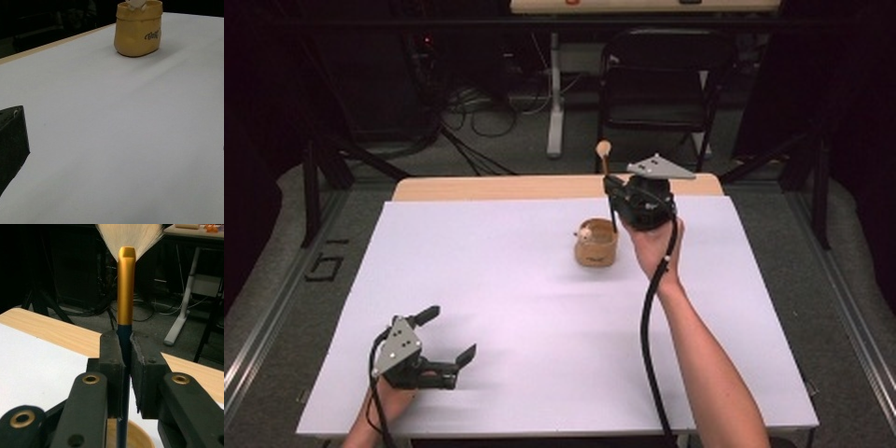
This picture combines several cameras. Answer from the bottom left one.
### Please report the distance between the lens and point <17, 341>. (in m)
0.447 m

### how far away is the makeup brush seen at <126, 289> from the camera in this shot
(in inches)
3.2 in

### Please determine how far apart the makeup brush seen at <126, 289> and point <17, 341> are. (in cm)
42.5 cm

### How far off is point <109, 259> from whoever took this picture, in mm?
1732 mm

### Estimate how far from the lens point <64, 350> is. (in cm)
42.1 cm

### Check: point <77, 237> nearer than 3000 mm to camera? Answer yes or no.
yes

